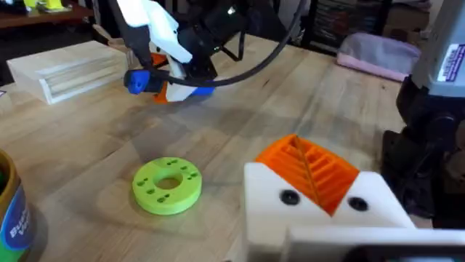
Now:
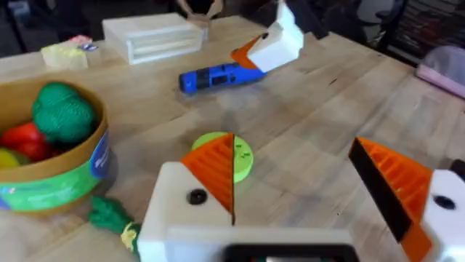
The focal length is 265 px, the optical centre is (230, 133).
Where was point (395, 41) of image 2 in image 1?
[315, 36]
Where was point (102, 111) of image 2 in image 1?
[10, 168]
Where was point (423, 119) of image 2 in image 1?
[352, 102]
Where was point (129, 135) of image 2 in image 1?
[58, 184]
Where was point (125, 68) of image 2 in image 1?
[43, 109]
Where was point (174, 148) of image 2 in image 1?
[113, 188]
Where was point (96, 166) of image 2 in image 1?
[14, 235]
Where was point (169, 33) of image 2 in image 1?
[88, 63]
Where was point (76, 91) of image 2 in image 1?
out of view
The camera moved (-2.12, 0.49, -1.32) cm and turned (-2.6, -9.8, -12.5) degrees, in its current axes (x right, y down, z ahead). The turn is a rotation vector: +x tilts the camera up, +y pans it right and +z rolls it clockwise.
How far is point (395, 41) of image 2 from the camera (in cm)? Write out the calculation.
Same point in image 1: (315, 36)
Lens distortion: small
Corrected for the turn = (315, 36) rotated by (2.6, 9.8, 12.5) degrees = (393, 42)
Shift in x = 393 - 395 = -2 px, too small to triangulate
Depth ≈ 178.7 cm
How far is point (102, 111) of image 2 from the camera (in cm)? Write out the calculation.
Same point in image 1: (10, 168)
Lens distortion: small
Corrected for the turn = (10, 168) rotated by (2.6, 9.8, 12.5) degrees = (77, 114)
Shift in x = 77 - 102 = -25 px
Pixels from centre = 77 - 230 = -153 px
Depth = (focal length * move right - pixels from centre * move ahead) / shift = (265 * (-2.12) - (-153) * (-1.32)) / (-25) = (-561.8 - 201.96) / (-25) = -763.76 / (-25) = 30.6 cm
